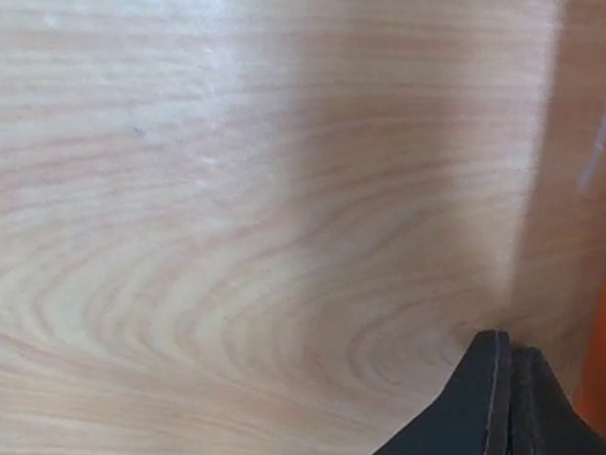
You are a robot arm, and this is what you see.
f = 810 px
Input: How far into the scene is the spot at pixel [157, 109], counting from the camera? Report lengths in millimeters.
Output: 134 millimeters
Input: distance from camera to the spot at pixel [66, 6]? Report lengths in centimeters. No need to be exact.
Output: 13 centimeters
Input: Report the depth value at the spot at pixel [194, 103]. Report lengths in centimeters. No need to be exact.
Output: 13 centimeters
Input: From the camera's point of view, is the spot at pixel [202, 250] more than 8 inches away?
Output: No
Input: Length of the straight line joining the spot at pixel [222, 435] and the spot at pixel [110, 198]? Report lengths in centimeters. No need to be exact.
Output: 5 centimeters
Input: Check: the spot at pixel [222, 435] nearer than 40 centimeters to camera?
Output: Yes
